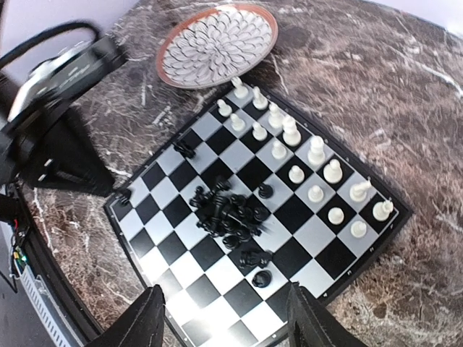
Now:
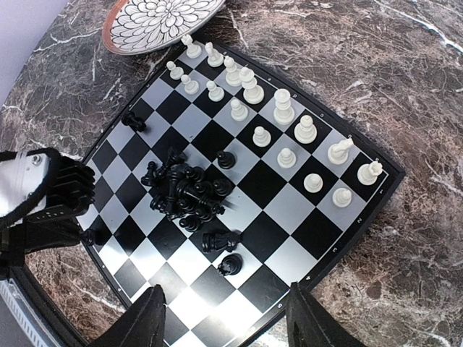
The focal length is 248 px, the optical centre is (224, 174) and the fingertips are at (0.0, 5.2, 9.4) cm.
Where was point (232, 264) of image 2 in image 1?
[263, 278]
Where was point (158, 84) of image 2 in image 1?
[207, 118]
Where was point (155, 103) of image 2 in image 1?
[204, 135]
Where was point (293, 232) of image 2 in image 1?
[316, 255]
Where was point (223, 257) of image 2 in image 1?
[256, 272]
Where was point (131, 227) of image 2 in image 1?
[174, 241]
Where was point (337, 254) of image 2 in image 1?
[350, 277]
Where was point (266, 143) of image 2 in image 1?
[300, 180]
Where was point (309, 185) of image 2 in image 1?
[332, 217]
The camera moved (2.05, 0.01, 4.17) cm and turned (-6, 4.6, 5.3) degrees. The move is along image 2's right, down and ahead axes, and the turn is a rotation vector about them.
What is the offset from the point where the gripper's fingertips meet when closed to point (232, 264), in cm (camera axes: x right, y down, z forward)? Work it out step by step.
Match in image 1: (263, 278)
Lens distortion: too large to triangulate
Estimated depth ≈ 19.4 cm
Right of the camera ≈ 0.6 cm
Down from the camera ≈ 7.4 cm
From the fingertips = (right, down, depth) - fingertips = (0.6, 7.4, 19.4) - (0.0, 5.2, 9.4) = (0.6, 2.2, 10.0) cm
Between the fingers? no
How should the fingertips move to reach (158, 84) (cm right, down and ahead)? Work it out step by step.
Match in image 1: (207, 118)
Lens distortion: too large to triangulate
Estimated depth ≈ 26.8 cm
Right of the camera ≈ -7.7 cm
Down from the camera ≈ -10.3 cm
From the fingertips = (right, down, depth) - fingertips = (-7.7, -10.3, 26.8) - (0.0, 5.2, 9.4) = (-7.7, -15.5, 17.4) cm
Between the fingers? no
